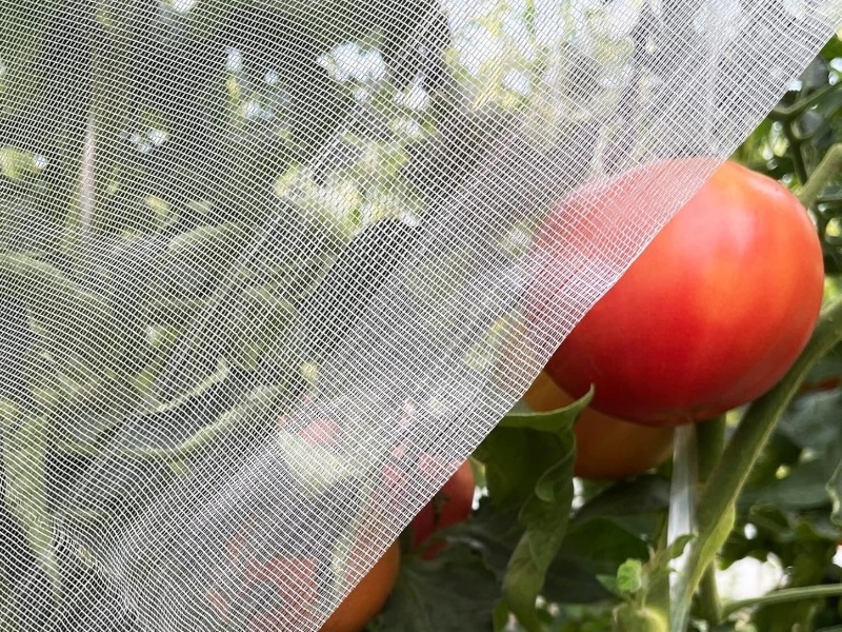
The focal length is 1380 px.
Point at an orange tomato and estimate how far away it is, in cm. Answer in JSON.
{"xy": [604, 437], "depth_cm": 43.5}
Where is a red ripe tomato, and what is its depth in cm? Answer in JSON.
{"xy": [694, 295], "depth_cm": 36.3}
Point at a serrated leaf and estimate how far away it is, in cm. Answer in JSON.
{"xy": [548, 417], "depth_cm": 36.5}
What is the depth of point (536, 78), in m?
0.346
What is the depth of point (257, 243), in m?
0.346
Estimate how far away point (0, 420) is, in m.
0.350
